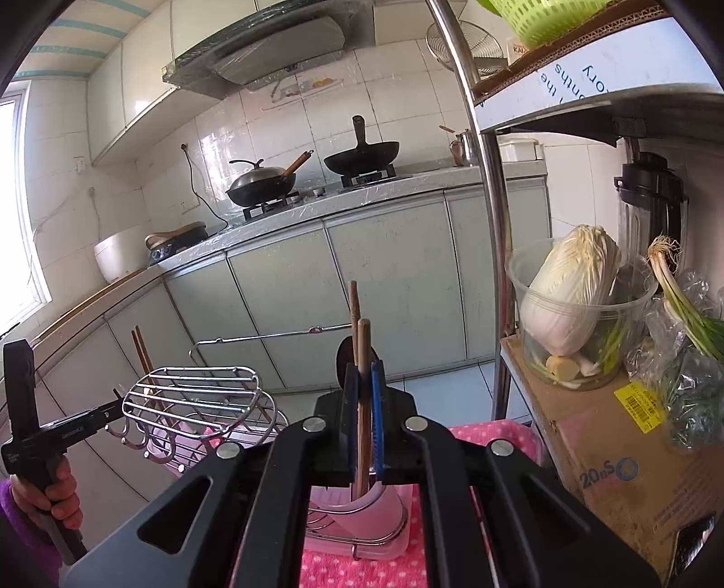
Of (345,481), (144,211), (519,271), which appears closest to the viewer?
(345,481)

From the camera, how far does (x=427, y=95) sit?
1.106 meters

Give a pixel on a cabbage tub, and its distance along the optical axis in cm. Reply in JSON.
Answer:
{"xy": [575, 299], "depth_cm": 27.1}

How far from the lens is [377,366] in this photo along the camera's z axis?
0.116m

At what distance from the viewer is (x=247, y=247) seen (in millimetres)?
923

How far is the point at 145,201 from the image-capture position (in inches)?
55.45

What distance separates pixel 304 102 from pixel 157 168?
107.4 cm

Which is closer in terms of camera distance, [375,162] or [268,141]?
[375,162]

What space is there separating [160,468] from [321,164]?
1584mm

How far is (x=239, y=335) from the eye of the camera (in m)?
1.090

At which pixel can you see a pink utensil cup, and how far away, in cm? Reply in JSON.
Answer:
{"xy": [362, 507], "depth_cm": 13.9}

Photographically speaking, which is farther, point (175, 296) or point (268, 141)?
point (268, 141)

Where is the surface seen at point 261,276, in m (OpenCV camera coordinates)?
(-0.372, -0.080, 0.967)

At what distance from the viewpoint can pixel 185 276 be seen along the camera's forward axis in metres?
0.987

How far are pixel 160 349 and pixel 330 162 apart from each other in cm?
104.2

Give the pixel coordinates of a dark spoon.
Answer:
(344, 358)

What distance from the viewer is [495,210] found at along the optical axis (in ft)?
1.241

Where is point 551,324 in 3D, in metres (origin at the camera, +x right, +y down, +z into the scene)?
(0.229, 0.031, 0.283)

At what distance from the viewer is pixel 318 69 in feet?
3.525

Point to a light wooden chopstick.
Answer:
(362, 407)

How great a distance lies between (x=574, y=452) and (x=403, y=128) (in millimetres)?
1424
